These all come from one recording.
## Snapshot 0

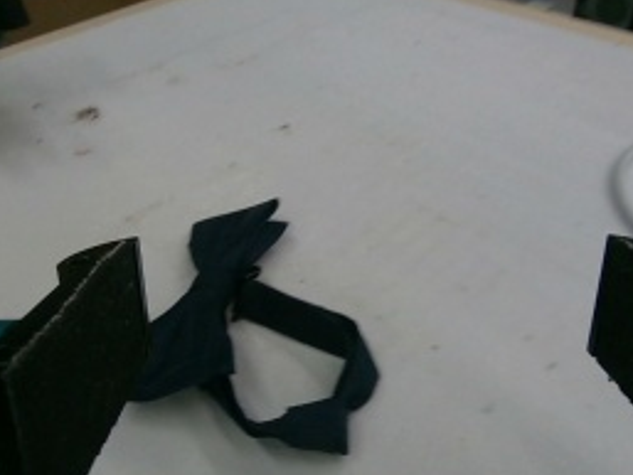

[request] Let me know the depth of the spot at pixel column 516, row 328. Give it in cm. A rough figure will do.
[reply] 22 centimeters or so.
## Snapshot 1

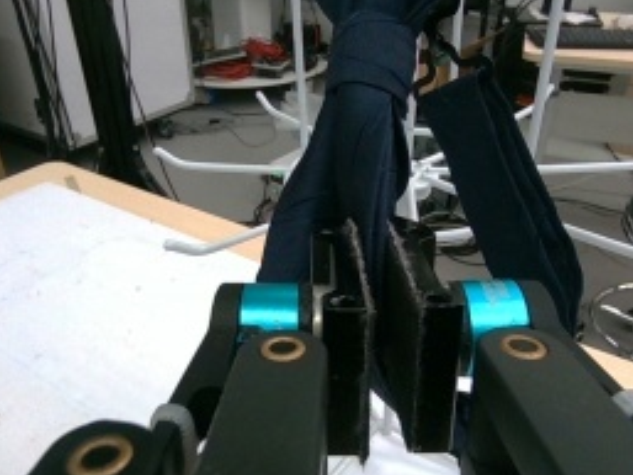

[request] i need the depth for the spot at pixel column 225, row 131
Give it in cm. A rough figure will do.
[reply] I'd estimate 268 centimeters.
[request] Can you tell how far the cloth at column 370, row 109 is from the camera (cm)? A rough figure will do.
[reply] That's 10 centimeters.
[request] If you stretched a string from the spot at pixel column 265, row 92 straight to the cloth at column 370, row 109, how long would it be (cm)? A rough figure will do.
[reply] Just about 291 centimeters.
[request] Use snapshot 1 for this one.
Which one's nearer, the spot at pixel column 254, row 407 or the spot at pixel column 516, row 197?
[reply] The spot at pixel column 254, row 407.
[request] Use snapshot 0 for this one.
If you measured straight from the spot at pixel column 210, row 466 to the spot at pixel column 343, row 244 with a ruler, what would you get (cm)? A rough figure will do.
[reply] Around 12 centimeters, point to point.
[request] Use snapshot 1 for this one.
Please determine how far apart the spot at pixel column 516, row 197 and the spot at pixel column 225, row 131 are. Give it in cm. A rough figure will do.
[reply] It's about 265 centimeters.
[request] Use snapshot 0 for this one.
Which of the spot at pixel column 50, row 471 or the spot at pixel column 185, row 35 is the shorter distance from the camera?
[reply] Pretty sure it's the spot at pixel column 50, row 471.
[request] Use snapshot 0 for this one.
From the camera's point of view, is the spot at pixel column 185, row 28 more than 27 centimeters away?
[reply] Yep
